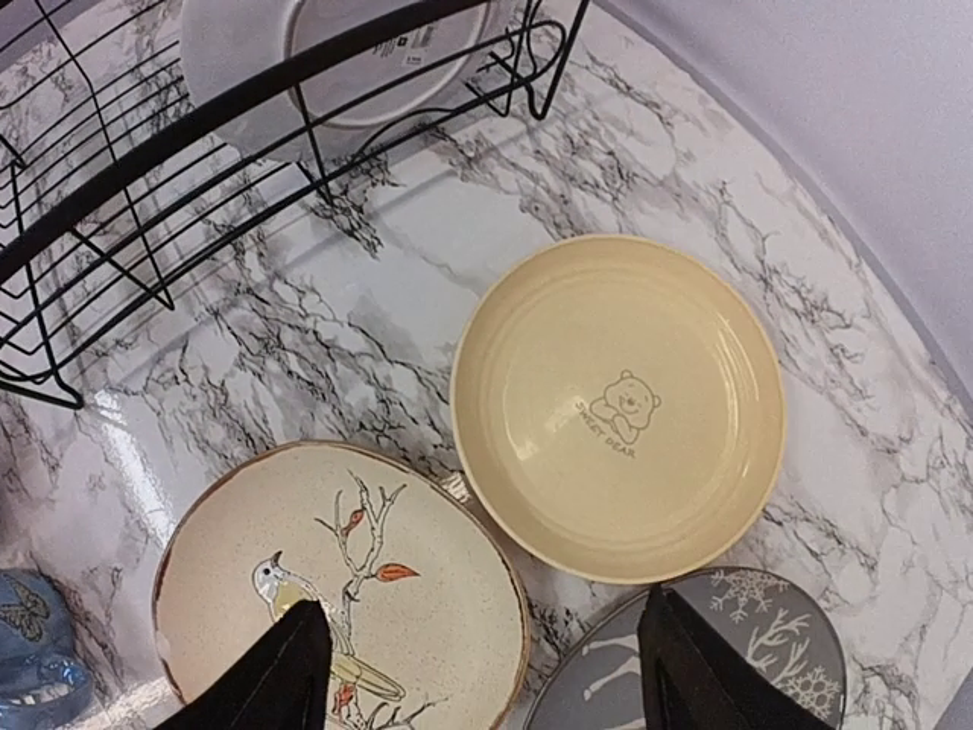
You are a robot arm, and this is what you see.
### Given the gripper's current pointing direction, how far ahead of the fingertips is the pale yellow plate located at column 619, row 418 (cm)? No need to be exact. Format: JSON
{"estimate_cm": 19}

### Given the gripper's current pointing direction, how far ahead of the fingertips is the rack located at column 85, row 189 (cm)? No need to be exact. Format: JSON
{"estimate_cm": 11}

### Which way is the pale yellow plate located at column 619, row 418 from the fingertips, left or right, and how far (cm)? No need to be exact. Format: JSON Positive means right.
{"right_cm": 8}

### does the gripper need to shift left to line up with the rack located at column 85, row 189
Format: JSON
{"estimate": true}

